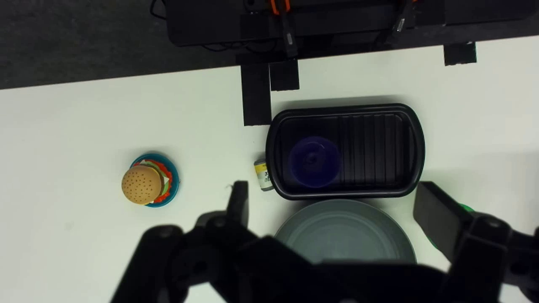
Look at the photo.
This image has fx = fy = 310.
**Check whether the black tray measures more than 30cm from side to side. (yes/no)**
No.

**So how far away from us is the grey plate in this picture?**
54.9cm.

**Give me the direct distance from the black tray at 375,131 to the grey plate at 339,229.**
18.3cm.

